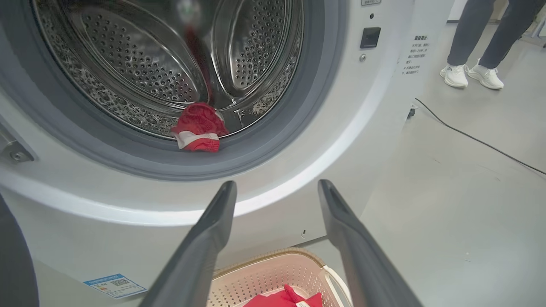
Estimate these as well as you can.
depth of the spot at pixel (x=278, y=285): 41 cm
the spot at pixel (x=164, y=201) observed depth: 29 cm
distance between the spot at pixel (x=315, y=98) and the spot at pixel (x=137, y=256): 36 cm
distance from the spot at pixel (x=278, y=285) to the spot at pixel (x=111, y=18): 63 cm
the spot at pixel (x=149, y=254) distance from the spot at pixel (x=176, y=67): 41 cm
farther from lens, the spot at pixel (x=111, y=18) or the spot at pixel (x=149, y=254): The spot at pixel (x=111, y=18)
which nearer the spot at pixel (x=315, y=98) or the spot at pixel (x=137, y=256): The spot at pixel (x=315, y=98)
